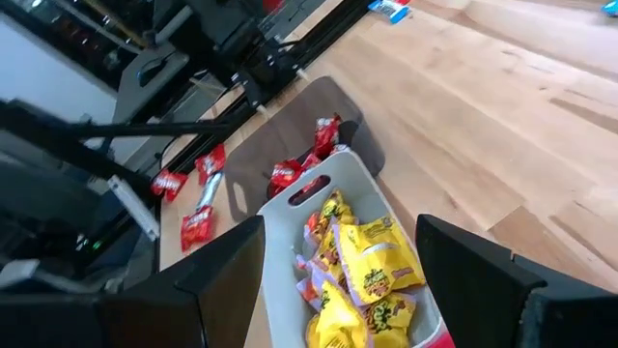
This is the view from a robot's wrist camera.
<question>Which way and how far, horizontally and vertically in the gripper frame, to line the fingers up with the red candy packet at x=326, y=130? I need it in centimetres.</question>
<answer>Right 0.5 centimeters; down 3.7 centimeters.</answer>
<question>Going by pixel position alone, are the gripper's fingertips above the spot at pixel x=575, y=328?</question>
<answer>Yes.</answer>
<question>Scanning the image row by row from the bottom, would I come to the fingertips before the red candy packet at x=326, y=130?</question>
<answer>Yes.</answer>
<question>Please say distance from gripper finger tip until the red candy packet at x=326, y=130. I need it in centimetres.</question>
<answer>32.1 centimeters.</answer>
